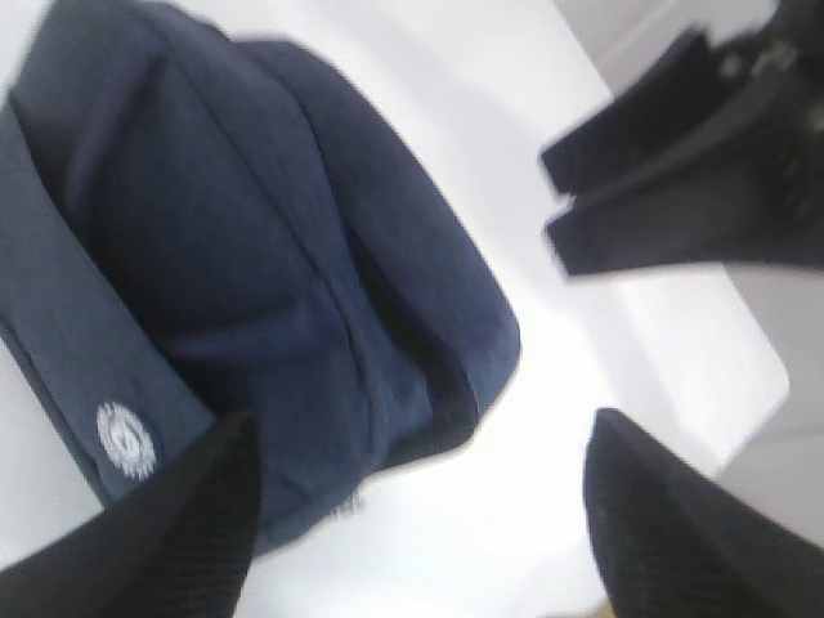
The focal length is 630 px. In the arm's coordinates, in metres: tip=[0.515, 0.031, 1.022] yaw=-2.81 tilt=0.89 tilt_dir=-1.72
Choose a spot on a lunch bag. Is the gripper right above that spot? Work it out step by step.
Lunch bag: at (258, 232)
Going straight down, the gripper lands at: (164, 516)
Offset right in the image ≈ -0.016 m (measured in the arm's xy plane; from this camera angle, the point appears right of the landing spot)
Offset up in the image ≈ 0.079 m
Image right, in the arm's axes = (cos(yaw), sin(yaw)) = (cos(-2.81), sin(-2.81)) = (-0.946, -0.326)
Image up, in the arm's axes = (-sin(yaw), cos(yaw)) = (0.326, -0.946)
Move = offset right * image right + offset up * image up = -0.016 * (-0.946, -0.326) + 0.079 * (0.326, -0.946) = (0.041, -0.070) m
Target = tip + move = (0.515, 0.031) + (0.041, -0.070) = (0.556, -0.039) m
Length of the move = sqrt(0.041^2 + (-0.070)^2) = 0.081 m
Lined up (within 0.02 m)? 0.081 >= 0.02, so no
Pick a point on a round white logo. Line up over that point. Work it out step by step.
Round white logo: at (126, 439)
Going straight down, the gripper lands at: (164, 516)
Offset right in the image ≈ -0.033 m
Offset up in the image ≈ 0.026 m
Image right, in the arm's axes = (cos(yaw), sin(yaw)) = (cos(-2.81), sin(-2.81)) = (-0.946, -0.326)
Image up, in the arm's axes = (-sin(yaw), cos(yaw)) = (0.326, -0.946)
Move = offset right * image right + offset up * image up = -0.033 * (-0.946, -0.326) + 0.026 * (0.326, -0.946) = (0.040, -0.014) m
Target = tip + move = (0.515, 0.031) + (0.040, -0.014) = (0.555, 0.017) m
Length of the move = sqrt(0.040^2 + (-0.014)^2) = 0.042 m
Lined up to begin with (within 0.02 m)? 0.042 >= 0.02, so no
